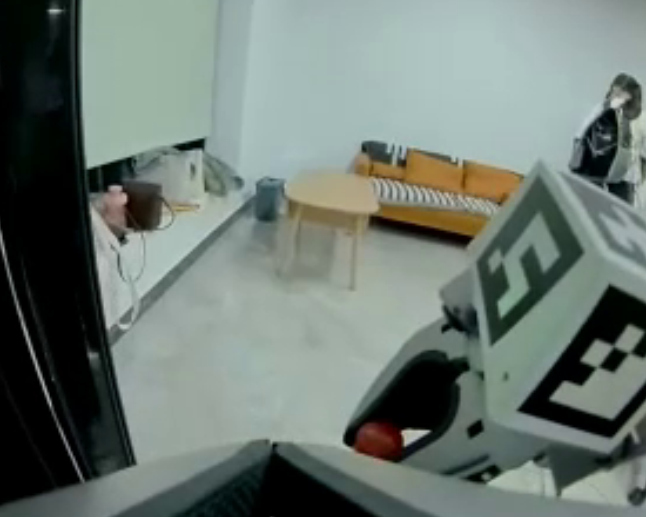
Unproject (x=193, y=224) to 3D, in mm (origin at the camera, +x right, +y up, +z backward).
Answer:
(-680, 185, -1786)

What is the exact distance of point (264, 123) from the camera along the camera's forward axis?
2.619m

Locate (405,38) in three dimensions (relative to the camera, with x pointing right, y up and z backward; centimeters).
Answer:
(73.8, 186.0, -276.6)

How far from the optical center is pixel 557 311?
0.106 meters

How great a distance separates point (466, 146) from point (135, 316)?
10.027ft

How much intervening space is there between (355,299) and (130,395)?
3.954ft

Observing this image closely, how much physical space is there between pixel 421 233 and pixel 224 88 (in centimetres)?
198.4

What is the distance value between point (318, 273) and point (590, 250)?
1977 mm

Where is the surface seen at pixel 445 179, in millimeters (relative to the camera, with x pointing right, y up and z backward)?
(1065, 680, -3027)

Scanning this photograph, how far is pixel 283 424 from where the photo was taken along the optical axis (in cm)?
107.2

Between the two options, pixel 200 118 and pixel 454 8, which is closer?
pixel 200 118

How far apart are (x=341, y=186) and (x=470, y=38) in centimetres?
195.9

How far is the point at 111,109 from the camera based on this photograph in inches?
46.16

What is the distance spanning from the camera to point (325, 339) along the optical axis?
4.998 feet

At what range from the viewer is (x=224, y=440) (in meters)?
0.965

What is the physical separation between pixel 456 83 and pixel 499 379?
3401 mm

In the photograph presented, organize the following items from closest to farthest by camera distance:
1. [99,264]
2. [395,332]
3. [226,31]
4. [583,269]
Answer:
[583,269]
[99,264]
[395,332]
[226,31]

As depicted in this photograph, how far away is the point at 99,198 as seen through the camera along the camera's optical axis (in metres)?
1.180

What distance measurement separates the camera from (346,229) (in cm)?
183.9

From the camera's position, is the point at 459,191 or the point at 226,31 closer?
the point at 226,31

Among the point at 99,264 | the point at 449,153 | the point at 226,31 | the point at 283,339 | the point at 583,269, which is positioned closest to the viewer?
the point at 583,269

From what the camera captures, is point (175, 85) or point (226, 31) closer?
point (175, 85)

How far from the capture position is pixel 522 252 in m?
0.136
